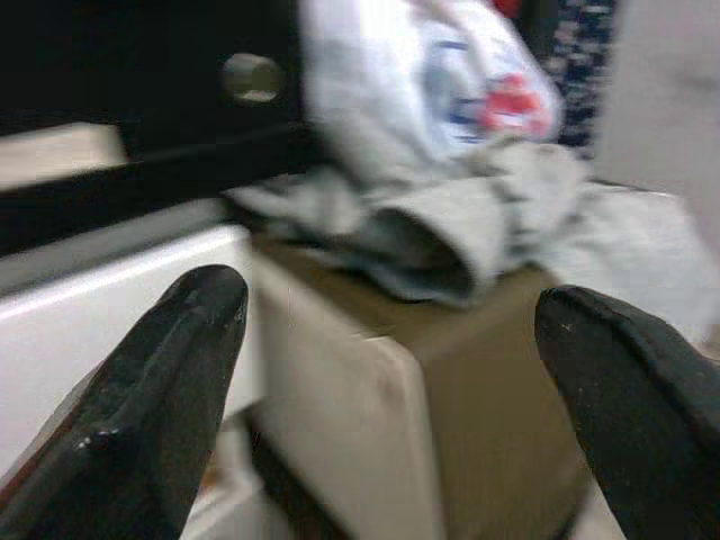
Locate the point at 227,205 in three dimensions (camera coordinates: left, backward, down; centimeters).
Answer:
(9.8, -33.2, -4.7)

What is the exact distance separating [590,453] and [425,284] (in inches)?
8.44

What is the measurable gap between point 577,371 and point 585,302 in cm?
1.3

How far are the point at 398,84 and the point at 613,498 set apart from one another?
37.8 centimetres

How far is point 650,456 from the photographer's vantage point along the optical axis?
0.07 m

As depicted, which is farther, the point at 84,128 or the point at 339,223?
the point at 339,223

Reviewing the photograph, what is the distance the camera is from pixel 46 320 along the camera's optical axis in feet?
0.86

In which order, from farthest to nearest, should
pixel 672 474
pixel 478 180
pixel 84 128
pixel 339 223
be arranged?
pixel 478 180
pixel 339 223
pixel 84 128
pixel 672 474

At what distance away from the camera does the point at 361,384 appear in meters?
0.29

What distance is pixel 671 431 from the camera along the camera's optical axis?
0.06 metres

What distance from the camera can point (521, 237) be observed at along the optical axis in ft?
1.11

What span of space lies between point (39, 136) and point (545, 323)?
248 millimetres

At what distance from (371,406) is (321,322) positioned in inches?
2.45

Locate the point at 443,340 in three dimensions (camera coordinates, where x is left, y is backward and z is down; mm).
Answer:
(-51, -290, 45)

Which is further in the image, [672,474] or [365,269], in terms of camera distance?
[365,269]

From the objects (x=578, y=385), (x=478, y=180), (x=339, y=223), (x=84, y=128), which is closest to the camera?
(x=578, y=385)

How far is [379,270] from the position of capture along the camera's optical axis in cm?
27.8

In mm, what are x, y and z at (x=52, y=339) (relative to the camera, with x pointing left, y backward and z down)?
(182, -268, 41)

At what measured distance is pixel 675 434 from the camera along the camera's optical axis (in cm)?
6.0

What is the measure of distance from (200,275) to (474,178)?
0.31m

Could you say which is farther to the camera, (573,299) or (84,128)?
(84,128)

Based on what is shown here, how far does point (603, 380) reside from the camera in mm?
76

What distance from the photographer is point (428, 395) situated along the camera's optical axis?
0.28 metres
